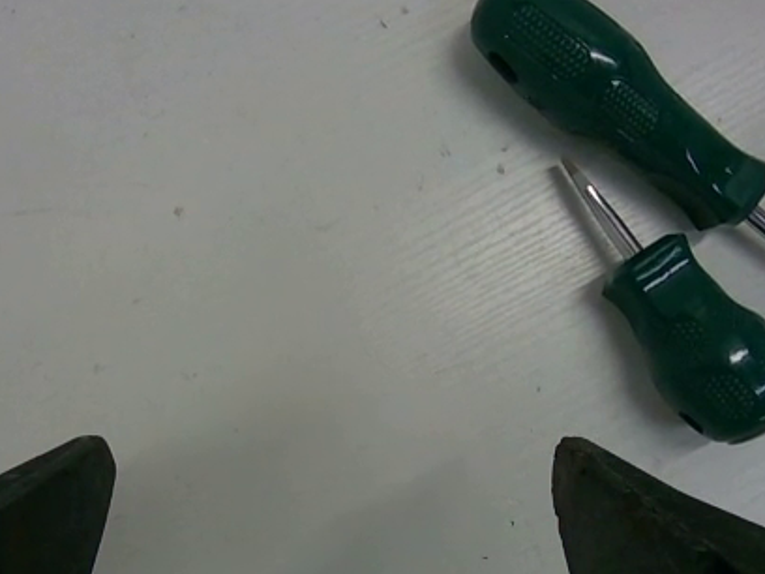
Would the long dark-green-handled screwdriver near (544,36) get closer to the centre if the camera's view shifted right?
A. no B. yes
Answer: B. yes
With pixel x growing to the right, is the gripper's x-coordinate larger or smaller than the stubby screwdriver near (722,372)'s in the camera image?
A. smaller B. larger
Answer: A. smaller
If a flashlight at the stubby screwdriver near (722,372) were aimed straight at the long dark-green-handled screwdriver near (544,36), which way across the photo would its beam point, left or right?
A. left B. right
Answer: A. left
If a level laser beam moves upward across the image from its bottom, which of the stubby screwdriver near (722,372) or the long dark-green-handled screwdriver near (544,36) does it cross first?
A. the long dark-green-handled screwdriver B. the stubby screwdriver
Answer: B. the stubby screwdriver
